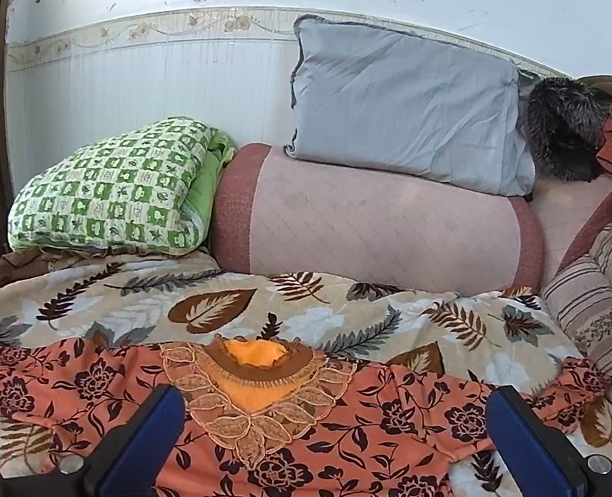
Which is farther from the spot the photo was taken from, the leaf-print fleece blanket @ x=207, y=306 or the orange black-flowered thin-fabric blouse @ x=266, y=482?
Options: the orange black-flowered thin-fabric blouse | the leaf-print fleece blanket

the leaf-print fleece blanket

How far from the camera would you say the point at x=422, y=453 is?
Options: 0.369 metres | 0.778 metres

0.369 metres

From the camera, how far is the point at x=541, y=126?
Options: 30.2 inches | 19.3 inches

30.2 inches

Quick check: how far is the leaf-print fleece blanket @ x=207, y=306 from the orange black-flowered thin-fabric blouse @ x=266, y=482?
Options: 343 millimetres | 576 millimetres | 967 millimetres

343 millimetres

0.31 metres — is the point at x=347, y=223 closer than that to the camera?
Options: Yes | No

No

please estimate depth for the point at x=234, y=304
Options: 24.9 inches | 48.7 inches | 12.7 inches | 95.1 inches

24.9 inches

